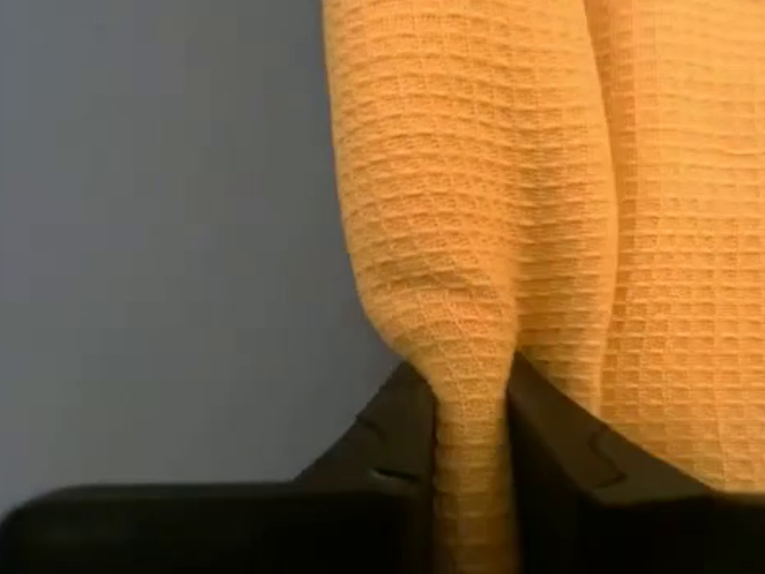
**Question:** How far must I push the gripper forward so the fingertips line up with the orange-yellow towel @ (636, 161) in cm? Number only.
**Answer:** 1.3

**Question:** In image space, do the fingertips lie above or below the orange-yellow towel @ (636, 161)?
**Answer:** below

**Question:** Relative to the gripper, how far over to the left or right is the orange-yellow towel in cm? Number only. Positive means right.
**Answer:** +3.4

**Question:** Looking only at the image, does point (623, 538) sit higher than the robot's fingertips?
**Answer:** no

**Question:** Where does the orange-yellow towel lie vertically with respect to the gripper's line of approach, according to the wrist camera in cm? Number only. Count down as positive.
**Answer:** -4.2

